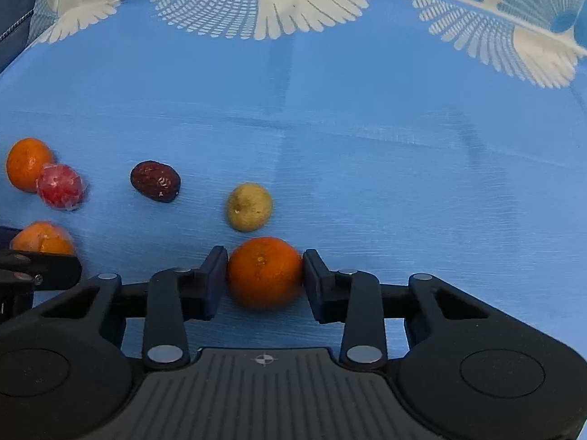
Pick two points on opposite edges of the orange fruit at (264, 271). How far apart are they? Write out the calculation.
True span ≈ 3.0 cm
Edge pixels: (264, 237), (264, 309)
Span in the image = 309 - 237 = 72 px
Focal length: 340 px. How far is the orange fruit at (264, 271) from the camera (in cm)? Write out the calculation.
Distance from the camera = focal length · true span / span in the image = 340 · 3.0 / 72 = 14.2 cm
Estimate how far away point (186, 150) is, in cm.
22.1
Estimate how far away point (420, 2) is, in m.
0.320
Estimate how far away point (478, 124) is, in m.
0.225
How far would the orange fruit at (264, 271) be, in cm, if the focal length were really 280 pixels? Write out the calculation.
Distance from the camera = focal length · true span / span in the image = 280 · 3.0 / 72 = 11.7 cm
